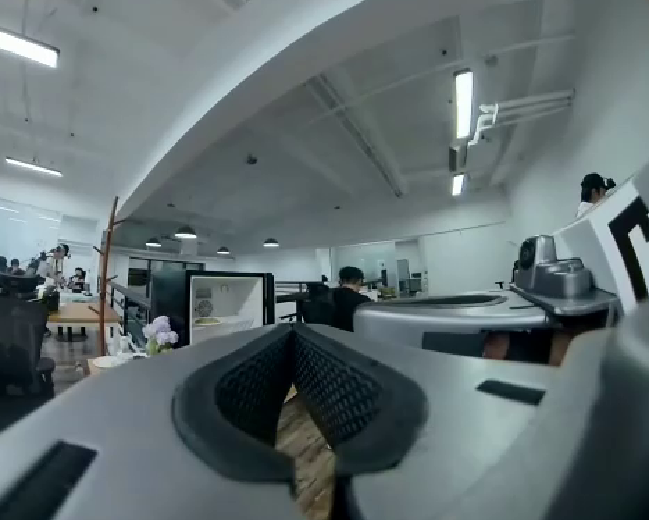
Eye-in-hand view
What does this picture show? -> It shows a white-walled office with people, desks and pale flowers, seen past a large grey device with a black-rimmed opening in the foreground.
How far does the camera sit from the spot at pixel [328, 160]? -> 375 cm
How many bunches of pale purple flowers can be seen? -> Just one bunch.
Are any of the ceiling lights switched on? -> Yes, several of the ceiling lights are on.
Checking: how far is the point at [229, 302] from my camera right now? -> 100 cm
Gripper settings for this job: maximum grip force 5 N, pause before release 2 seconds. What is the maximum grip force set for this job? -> The maximum grip force is set to 5 N.
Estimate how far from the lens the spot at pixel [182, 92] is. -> 164 cm
